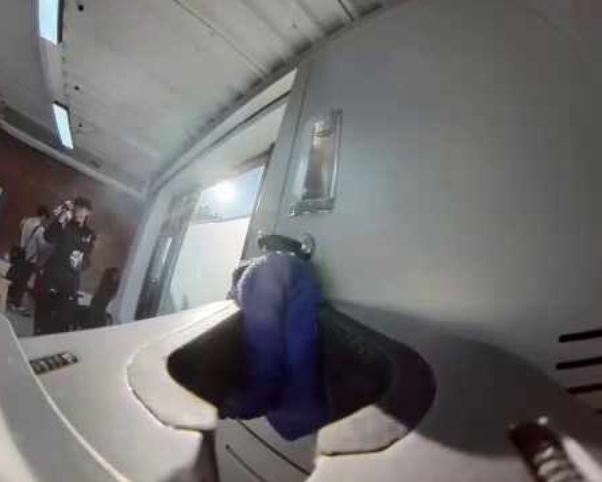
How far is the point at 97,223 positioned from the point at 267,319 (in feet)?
15.439

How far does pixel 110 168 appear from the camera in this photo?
2786 millimetres

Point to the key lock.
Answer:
(285, 247)

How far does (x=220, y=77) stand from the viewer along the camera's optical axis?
1214 millimetres

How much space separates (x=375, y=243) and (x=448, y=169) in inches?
2.27

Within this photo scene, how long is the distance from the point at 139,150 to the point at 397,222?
11.574 feet

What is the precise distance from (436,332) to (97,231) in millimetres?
4760

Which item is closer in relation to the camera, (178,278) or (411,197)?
(411,197)

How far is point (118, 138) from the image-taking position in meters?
2.032

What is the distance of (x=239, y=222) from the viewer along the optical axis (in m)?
1.686

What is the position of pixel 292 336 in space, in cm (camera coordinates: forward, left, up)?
(9.2, 0.4, -4.5)

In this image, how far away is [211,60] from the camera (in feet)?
3.459

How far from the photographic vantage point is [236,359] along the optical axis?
0.090 meters

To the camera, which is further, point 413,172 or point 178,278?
point 178,278

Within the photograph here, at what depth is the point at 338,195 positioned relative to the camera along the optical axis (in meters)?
0.138

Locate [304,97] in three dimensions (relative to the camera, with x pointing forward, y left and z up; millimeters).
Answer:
(206, -6, 169)

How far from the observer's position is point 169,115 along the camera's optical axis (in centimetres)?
163.5

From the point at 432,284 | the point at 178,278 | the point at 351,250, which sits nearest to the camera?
the point at 432,284
